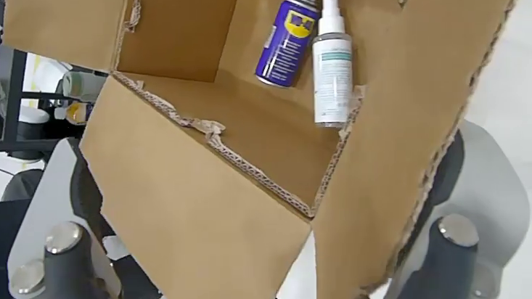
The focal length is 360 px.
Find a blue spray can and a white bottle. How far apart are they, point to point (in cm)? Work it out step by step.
Blue spray can: at (295, 22), depth ≈ 38.9 cm
White bottle: at (331, 46), depth ≈ 35.5 cm
Offset across the image ≈ 4.6 cm
Depth offset = 38.9 - 35.5 = 3.4 cm
Straight-line distance = sqrt(offset across the image^2 + depth offset^2) = sqrt(4.6^2 + 3.4^2) = 5.7 cm
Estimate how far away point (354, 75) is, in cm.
37.3
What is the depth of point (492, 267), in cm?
7.5
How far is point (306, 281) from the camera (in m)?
0.43
